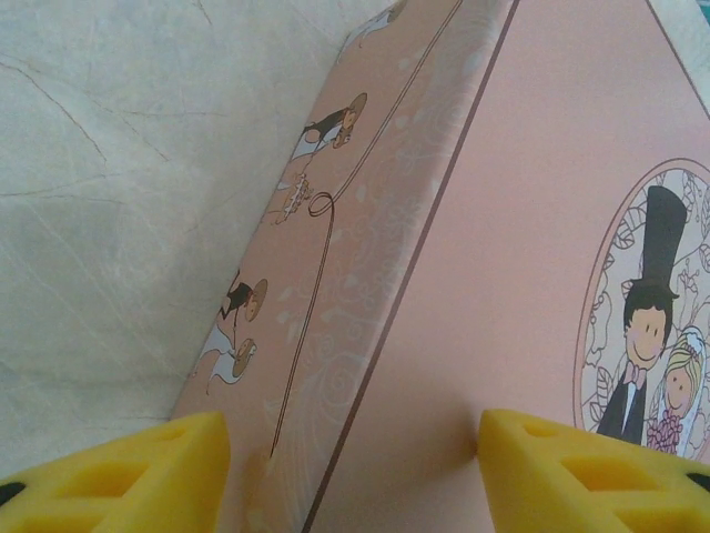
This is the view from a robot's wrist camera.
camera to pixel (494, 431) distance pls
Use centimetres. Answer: 8.4 cm
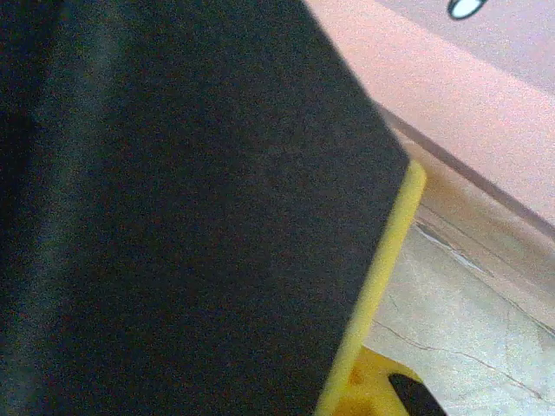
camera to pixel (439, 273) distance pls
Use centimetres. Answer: 12.3 cm
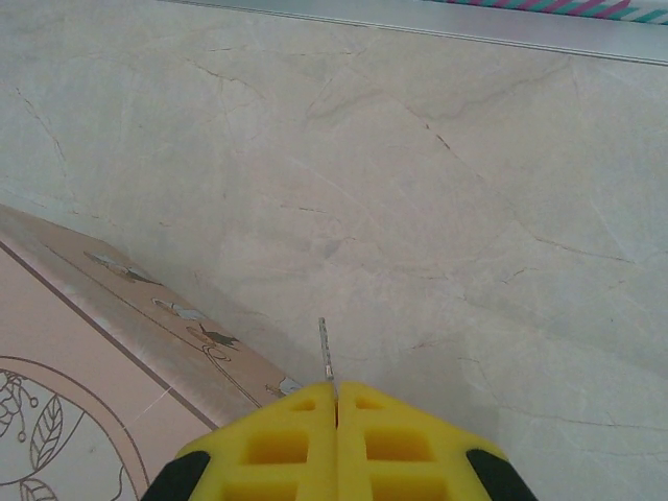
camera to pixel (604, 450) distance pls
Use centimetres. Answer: 14.7 cm
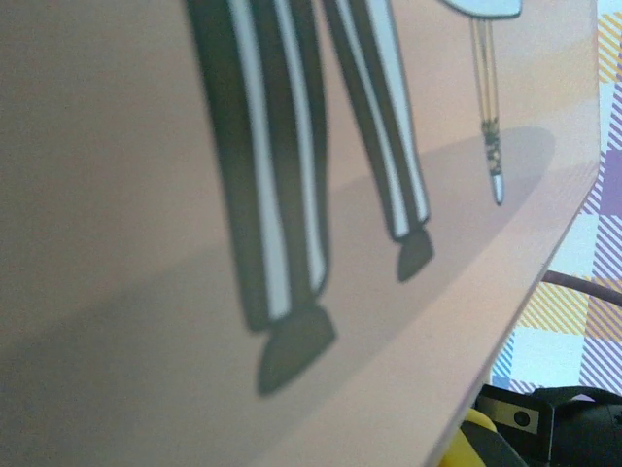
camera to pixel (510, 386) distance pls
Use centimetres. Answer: 59.6 cm
